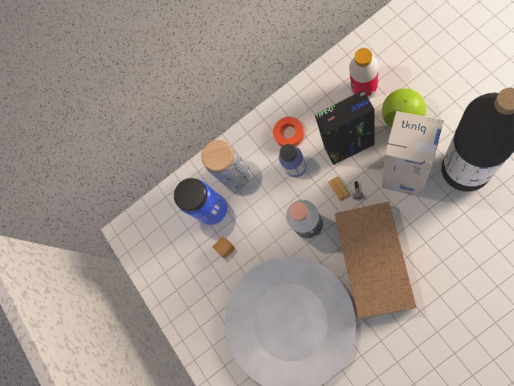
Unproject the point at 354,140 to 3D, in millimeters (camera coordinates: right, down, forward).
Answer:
(175, -94, 894)

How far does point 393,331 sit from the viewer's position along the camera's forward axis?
0.88 metres

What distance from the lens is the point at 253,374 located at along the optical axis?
2.952 ft

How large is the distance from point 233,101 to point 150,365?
3.235 ft

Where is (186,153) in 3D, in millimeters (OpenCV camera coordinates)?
(-244, -135, 1734)

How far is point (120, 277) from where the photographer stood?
1.21 metres

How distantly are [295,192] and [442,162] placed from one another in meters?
0.28

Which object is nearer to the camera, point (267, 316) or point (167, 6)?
point (267, 316)

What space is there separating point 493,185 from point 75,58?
63.73 inches

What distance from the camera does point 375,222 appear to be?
0.90 meters

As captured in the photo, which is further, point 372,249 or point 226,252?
point 226,252

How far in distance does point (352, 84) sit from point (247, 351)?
538 mm

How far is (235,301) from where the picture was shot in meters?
0.94

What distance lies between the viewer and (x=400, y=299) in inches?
33.77

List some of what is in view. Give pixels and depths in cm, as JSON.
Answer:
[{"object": "plate", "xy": [290, 322], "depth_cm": 92.0}]

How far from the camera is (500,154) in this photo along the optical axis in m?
0.70

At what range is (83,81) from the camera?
1.90 metres
